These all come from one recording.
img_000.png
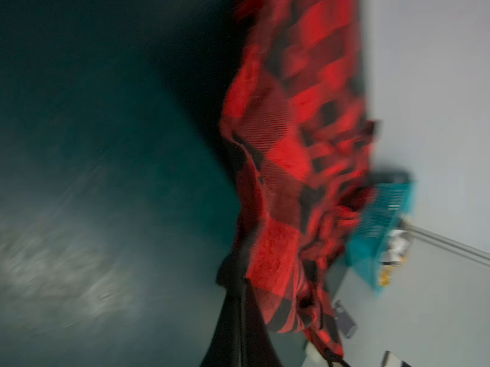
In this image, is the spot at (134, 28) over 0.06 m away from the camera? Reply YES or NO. YES
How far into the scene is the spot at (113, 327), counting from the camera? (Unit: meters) 0.20 m or so.
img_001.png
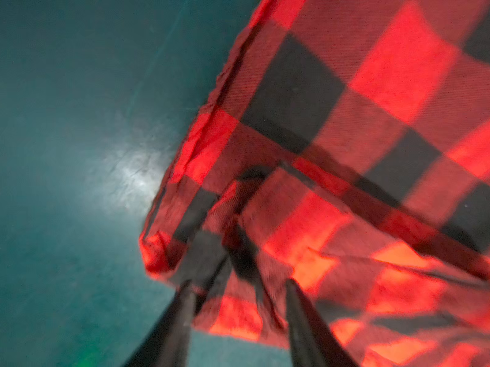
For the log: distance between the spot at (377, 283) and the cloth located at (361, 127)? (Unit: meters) Roughly 0.09 m.
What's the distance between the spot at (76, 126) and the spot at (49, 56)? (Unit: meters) About 0.03 m, straight-line.
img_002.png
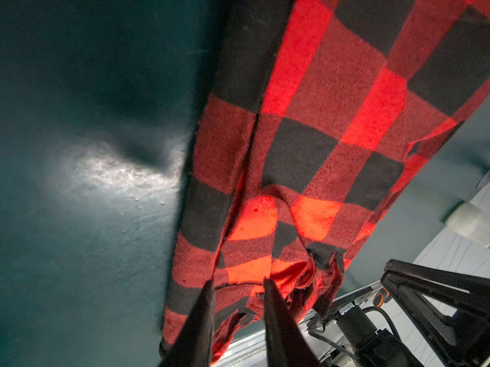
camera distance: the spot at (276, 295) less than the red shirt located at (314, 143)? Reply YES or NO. YES
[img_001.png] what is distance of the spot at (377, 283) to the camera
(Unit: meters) It's roughly 0.14 m from the lens.
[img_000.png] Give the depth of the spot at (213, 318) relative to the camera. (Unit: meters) That's 0.30 m.
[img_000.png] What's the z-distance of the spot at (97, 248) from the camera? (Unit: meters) 0.17 m from the camera.
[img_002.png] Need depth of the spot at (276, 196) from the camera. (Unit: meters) 0.12 m or so.
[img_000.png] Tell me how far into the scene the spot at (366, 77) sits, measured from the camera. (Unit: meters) It's 0.44 m away.
